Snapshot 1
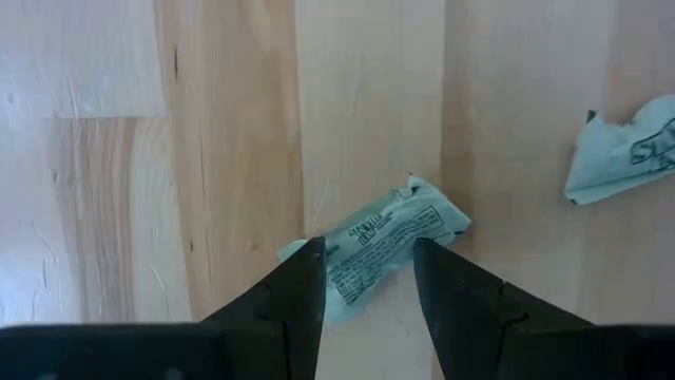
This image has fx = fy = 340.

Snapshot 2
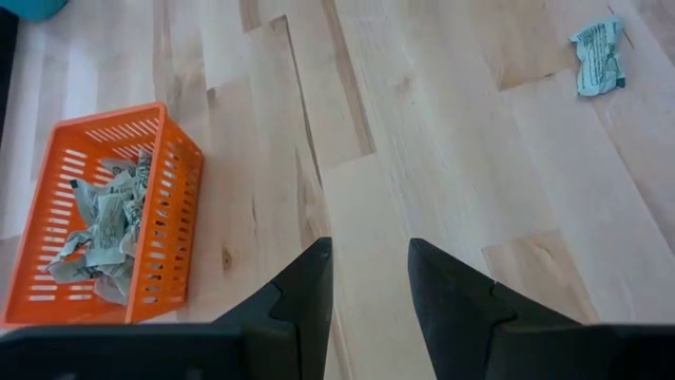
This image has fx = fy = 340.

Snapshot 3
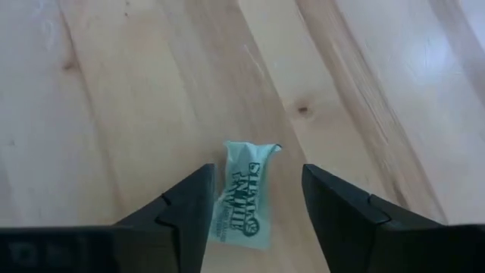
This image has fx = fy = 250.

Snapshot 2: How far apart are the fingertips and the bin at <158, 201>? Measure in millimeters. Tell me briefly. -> About 175 mm from the bin at <158, 201>.
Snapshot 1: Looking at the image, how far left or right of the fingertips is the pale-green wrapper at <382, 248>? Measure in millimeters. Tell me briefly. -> 3 mm right, roughly.
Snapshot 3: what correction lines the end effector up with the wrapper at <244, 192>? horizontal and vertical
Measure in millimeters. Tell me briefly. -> 9 mm left and 9 mm down, then it's aligned.
